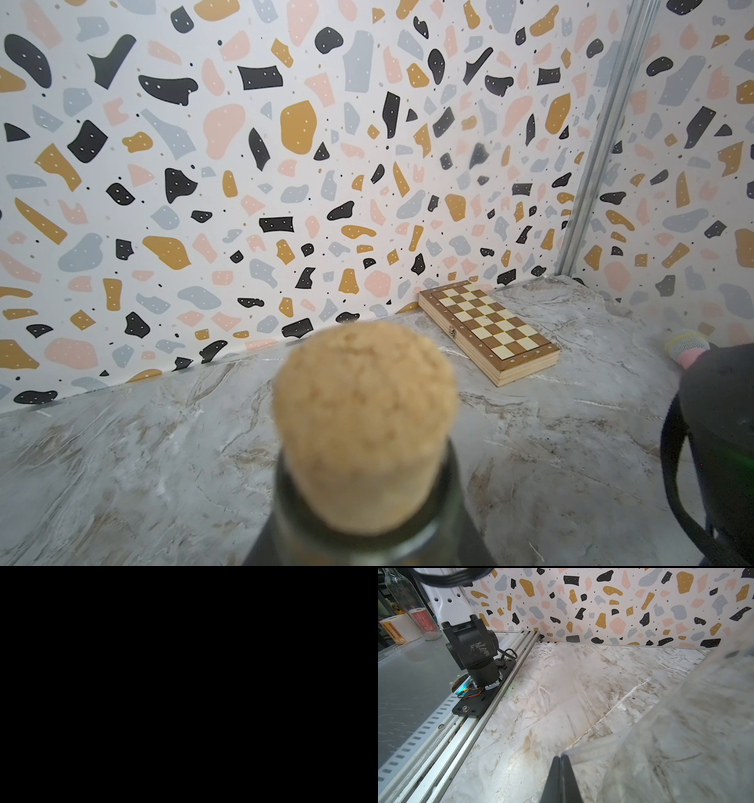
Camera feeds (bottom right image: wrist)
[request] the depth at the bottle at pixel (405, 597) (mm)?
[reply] Roughly 498mm from the viewpoint.
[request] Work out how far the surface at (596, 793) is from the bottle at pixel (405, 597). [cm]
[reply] About 84.2cm.
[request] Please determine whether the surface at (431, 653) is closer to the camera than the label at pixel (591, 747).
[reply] no
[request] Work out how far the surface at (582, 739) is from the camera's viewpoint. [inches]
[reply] Depth: 10.2in.
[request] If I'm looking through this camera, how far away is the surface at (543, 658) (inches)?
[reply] It's roughly 17.7in from the lens.
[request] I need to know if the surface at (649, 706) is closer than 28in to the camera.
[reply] yes
